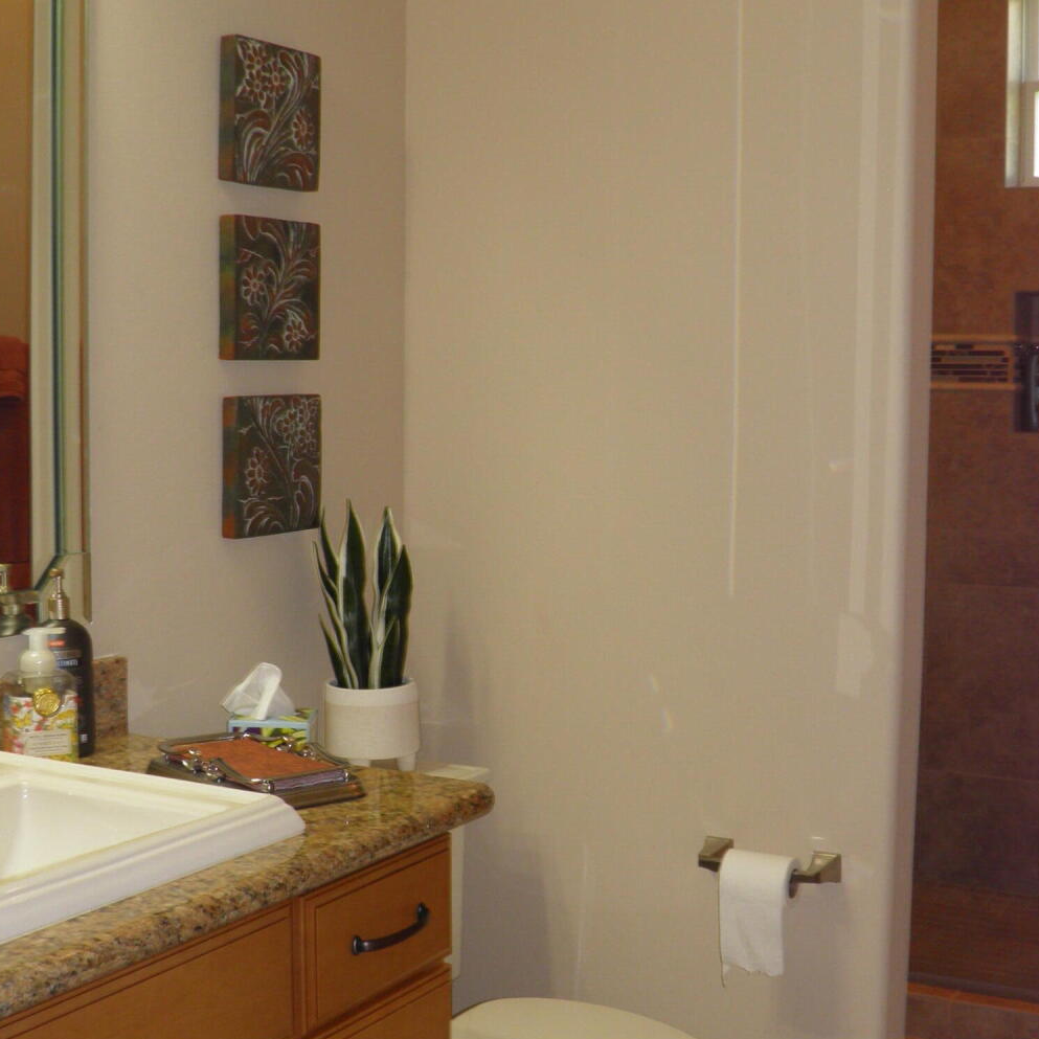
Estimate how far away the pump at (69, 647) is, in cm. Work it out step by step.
Opposite edges: (48, 571), (96, 746)
Actual size: about 22.7 cm
Apparent size = sqrt((96 - 48)^2 + (746 - 571)^2) = 181 px
Focal length: about 1690 px
Depth = focal length * actual size / apparent size = 1690 * 22.7 / 181 = 212.0 cm
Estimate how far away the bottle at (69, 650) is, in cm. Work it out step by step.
Opposite edges: (50, 569), (97, 740)
Actual size: about 22.2 cm
Apparent size = sqrt((97 - 50)^2 + (740 - 569)^2) = 177 px
Depth = focal length * actual size / apparent size = 1690 * 22.2 / 177 = 212.0 cm
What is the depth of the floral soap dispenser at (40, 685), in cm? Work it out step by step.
Opposite edges: (38, 626), (41, 757)
Actual size: about 15.7 cm
Apparent size = sqrt((41 - 38)^2 + (757 - 626)^2) = 131 px
Depth = focal length * actual size / apparent size = 1690 * 15.7 / 131 = 202.5 cm
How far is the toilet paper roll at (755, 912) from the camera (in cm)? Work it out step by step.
Opposite edges: (758, 852), (748, 973)
Actual size: about 18.3 cm
Apparent size = sqrt((758 - 748)^2 + (973 - 852)^2) = 121 px
Depth = focal length * actual size / apparent size = 1690 * 18.3 / 121 = 255.6 cm
